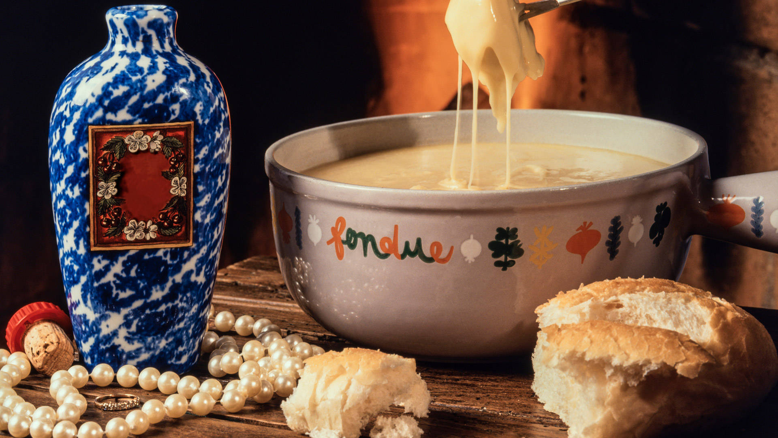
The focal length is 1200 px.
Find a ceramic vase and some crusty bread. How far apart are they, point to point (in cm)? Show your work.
Ceramic vase: at (139, 192), depth: about 53.4 cm
Crusty bread: at (352, 392), depth: about 49.1 cm
Offset in the image plane: about 12.7 cm
Depth offset = 53.4 - 49.1 = 4.3 cm
Straight-line distance = sqrt(offset in the image plane^2 + depth offset^2) = sqrt(12.7^2 + 4.3^2) = 13.4 cm
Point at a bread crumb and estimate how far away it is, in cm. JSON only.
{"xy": [396, 427], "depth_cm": 49.9}
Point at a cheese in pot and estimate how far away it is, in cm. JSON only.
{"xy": [488, 165], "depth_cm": 65.1}
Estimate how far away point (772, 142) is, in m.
0.800
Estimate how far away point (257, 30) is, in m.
0.863
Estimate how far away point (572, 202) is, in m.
0.525
